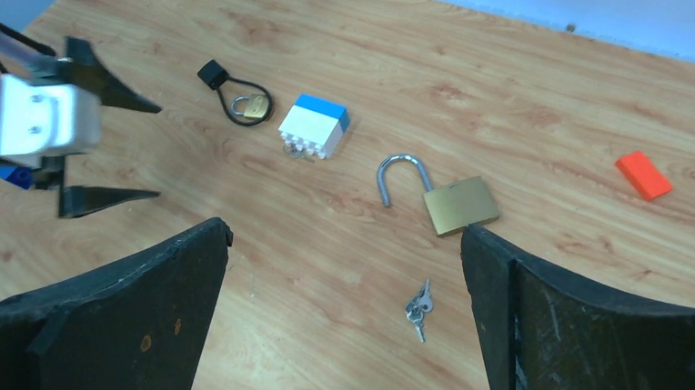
[request] What is the maximum extent of the orange block? Answer in a sentence.
[reply] The length of the orange block is about 4.9 centimetres.
[request] How wide does the hand have to open to take the orange block? Answer in a sentence.
[reply] Width-wise, the orange block comes in at 3.0 centimetres.
[request] How far away from the viewer does the brass padlock located at (460, 202) sit? Answer in a sentence.
[reply] In this image, the depth of the brass padlock located at (460, 202) is roughly 41.2 centimetres.
[request] how far away is the orange block from the camera in this shot
Answer in a sentence.
[reply] The orange block appears at a camera distance of 39.7 centimetres.
